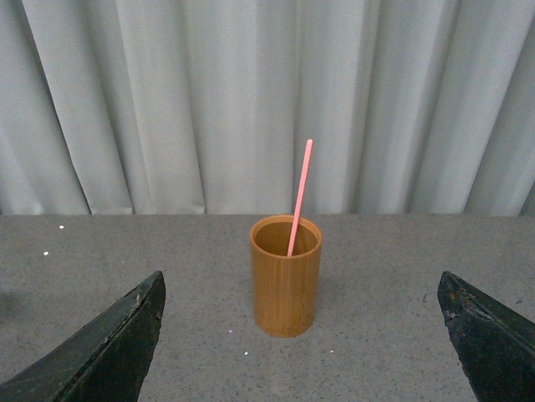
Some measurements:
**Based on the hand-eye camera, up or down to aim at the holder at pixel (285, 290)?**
down

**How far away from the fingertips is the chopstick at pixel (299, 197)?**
approximately 11.9 inches

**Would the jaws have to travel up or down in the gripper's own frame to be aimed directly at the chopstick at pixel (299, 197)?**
down

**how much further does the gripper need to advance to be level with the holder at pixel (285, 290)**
approximately 7.7 inches

